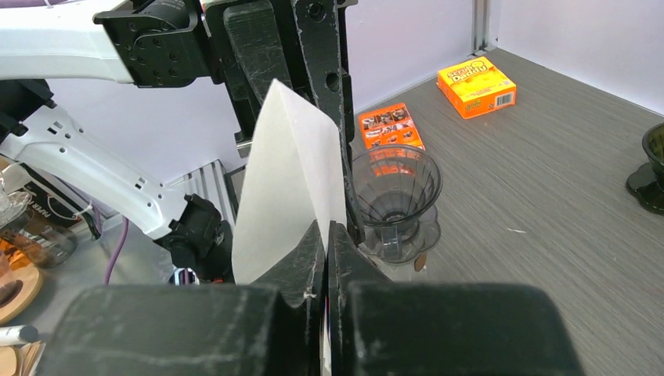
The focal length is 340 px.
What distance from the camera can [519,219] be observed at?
1.616ft

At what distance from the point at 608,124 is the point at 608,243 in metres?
0.247

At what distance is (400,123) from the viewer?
0.678 meters

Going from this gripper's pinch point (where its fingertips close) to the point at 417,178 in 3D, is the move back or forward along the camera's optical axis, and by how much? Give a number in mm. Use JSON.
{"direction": "forward", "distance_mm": 194}

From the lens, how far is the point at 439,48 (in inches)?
33.33

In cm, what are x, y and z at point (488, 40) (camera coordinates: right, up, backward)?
(39.0, 37.6, -84.9)

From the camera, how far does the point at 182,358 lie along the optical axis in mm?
30

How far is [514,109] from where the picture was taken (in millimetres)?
652

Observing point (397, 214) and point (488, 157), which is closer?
point (397, 214)

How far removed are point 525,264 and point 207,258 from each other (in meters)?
0.450

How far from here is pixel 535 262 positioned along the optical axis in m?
0.444

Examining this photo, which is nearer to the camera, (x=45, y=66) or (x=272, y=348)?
(x=272, y=348)

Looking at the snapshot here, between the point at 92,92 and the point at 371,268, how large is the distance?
726 millimetres

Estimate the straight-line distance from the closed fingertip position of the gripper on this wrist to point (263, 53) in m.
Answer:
0.086

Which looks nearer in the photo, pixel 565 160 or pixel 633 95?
pixel 565 160

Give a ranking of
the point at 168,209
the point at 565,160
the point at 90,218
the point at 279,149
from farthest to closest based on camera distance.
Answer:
1. the point at 90,218
2. the point at 565,160
3. the point at 168,209
4. the point at 279,149

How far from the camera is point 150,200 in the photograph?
43.6cm

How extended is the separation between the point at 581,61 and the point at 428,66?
32.8 centimetres

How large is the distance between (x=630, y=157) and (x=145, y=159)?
0.894m

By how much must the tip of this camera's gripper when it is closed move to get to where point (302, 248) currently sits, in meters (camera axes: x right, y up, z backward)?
(-0.007, -0.002, 0.043)

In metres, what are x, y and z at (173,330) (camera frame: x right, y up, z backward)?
(-0.015, -0.013, -0.031)

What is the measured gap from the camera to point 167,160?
75.6 cm

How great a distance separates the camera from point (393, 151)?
35.3cm

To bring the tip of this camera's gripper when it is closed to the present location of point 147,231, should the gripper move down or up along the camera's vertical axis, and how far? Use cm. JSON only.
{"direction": "down", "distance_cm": 4.0}

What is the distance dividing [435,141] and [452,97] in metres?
0.113

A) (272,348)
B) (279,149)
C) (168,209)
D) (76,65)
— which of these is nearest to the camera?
(272,348)

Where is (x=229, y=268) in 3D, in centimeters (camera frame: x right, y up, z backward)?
(-17.1, -13.0, -55.4)
